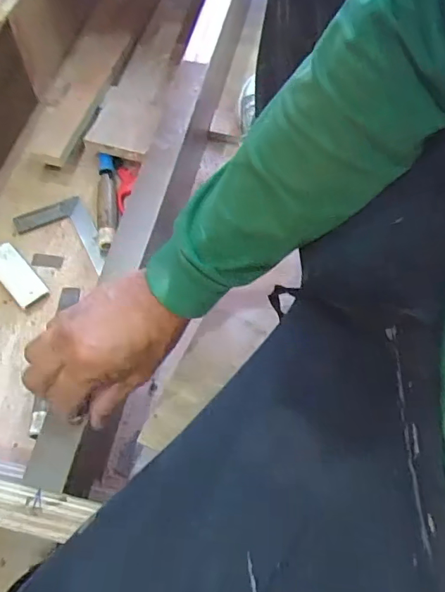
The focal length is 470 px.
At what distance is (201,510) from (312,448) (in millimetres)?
73

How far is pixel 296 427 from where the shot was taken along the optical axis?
0.286 meters

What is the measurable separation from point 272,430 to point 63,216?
510 mm

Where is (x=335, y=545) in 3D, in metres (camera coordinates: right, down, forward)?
(0.061, 0.134, 0.251)

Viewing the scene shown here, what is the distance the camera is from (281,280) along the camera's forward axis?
1.504ft

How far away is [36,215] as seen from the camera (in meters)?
0.672

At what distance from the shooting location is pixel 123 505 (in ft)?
0.890

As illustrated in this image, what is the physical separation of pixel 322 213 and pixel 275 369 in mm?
114

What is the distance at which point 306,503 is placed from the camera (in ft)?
0.860

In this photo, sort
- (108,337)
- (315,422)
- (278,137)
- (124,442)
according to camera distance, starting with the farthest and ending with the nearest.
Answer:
(124,442) > (108,337) > (278,137) > (315,422)

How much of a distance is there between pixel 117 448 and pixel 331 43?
1.535ft

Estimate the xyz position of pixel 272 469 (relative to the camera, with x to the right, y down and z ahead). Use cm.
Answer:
(3.0, 10.2, 27.5)

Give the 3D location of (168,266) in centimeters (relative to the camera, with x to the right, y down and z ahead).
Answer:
(-4.2, -2.3, 36.7)

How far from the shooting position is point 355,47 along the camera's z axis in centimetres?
26.4

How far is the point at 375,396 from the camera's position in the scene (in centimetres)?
28.2

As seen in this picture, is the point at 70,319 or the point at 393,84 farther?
the point at 70,319

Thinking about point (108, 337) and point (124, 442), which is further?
point (124, 442)

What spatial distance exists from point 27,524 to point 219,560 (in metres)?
0.210

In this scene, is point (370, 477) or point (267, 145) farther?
point (267, 145)

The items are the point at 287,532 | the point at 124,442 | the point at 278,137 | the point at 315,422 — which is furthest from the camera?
the point at 124,442

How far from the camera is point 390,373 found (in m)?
0.283

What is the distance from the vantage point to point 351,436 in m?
0.276

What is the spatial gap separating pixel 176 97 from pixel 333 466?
1.653 feet
